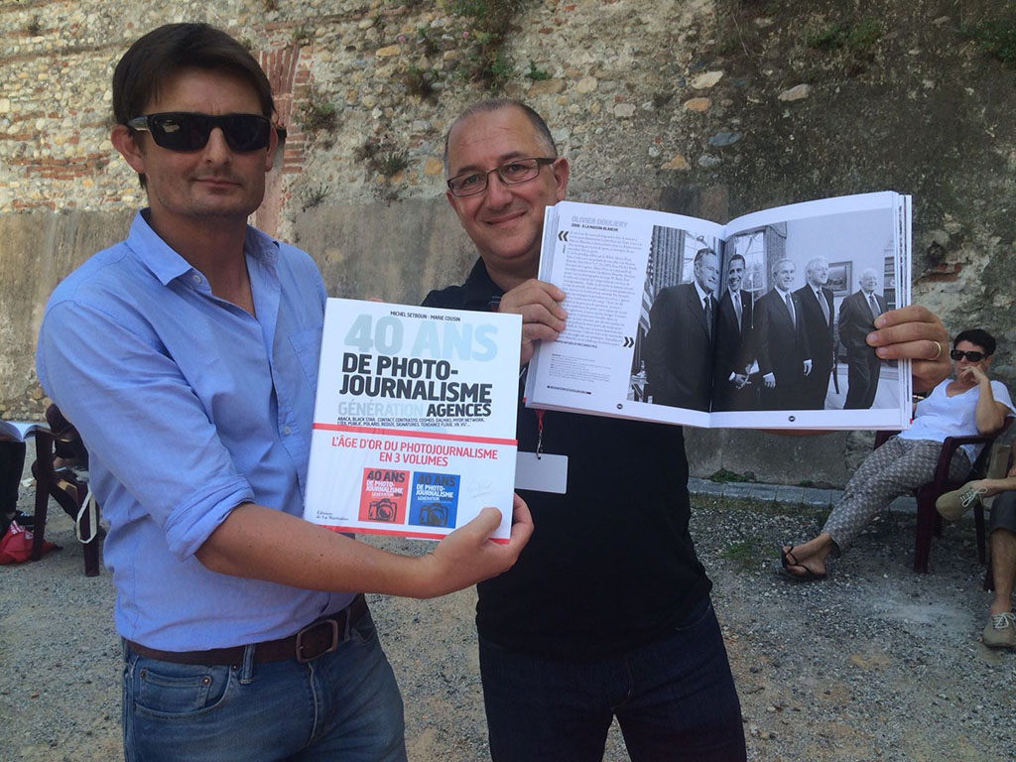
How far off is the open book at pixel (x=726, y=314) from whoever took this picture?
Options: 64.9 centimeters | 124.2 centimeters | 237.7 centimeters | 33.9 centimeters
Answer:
124.2 centimeters
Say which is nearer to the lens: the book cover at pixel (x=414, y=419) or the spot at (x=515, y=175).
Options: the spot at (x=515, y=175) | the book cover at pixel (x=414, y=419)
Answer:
the book cover at pixel (x=414, y=419)
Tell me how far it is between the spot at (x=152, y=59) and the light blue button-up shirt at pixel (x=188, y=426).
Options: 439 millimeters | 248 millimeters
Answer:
439 millimeters
